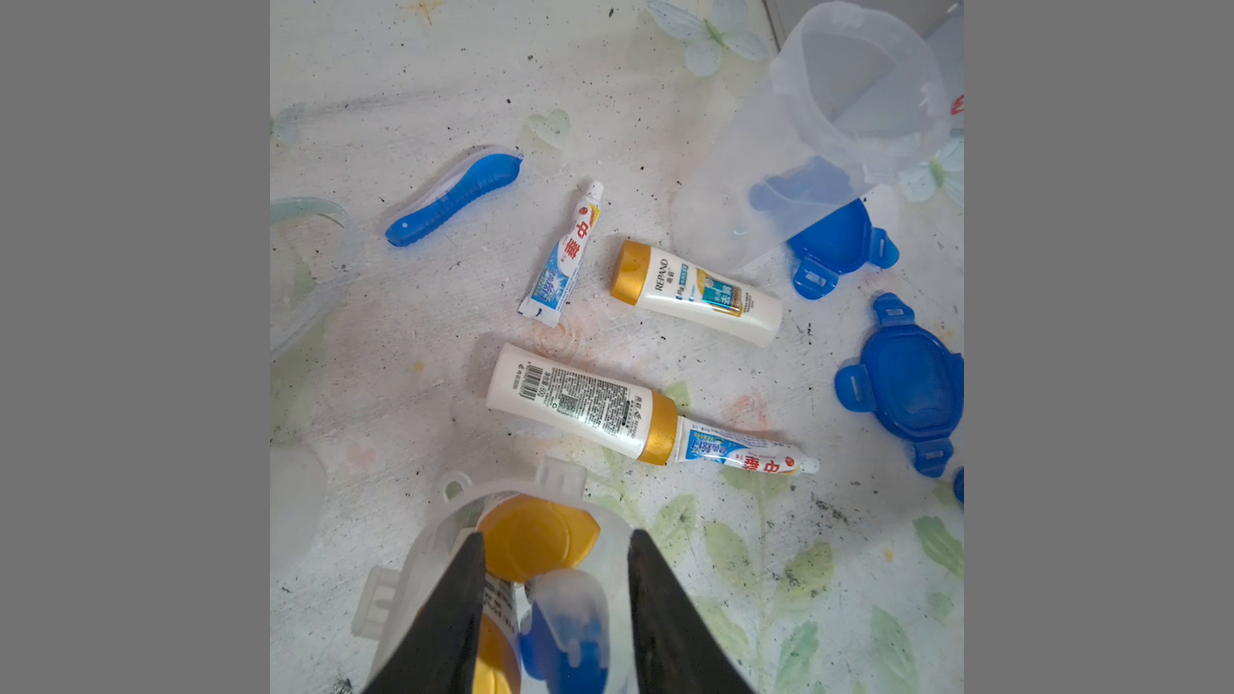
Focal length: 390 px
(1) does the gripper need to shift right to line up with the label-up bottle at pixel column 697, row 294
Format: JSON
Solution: {"estimate": true}
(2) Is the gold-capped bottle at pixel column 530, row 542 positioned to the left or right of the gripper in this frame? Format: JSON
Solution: {"estimate": "left"}
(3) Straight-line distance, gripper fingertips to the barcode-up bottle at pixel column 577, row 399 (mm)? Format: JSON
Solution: {"estimate_mm": 135}
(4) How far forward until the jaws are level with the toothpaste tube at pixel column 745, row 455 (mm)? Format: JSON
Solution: {"estimate_mm": 127}
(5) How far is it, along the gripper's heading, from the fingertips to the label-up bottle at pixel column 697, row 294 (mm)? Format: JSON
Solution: {"estimate_mm": 180}
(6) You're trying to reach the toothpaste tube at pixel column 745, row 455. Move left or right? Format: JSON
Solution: {"estimate": "right"}
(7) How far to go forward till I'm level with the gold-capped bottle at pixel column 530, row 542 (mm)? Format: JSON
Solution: {"estimate_mm": 22}
